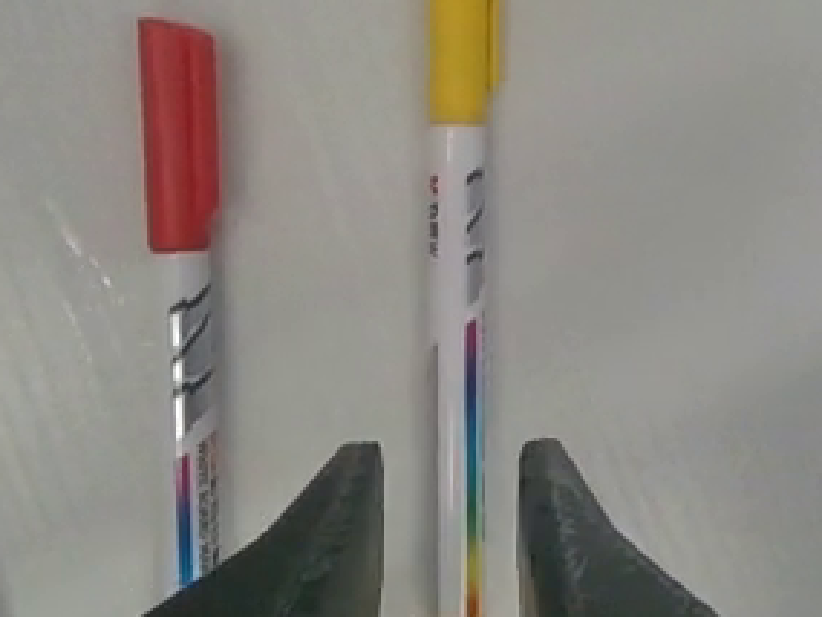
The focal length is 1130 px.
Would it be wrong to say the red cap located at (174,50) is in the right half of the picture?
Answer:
yes
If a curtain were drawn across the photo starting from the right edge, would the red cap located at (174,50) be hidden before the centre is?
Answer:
no
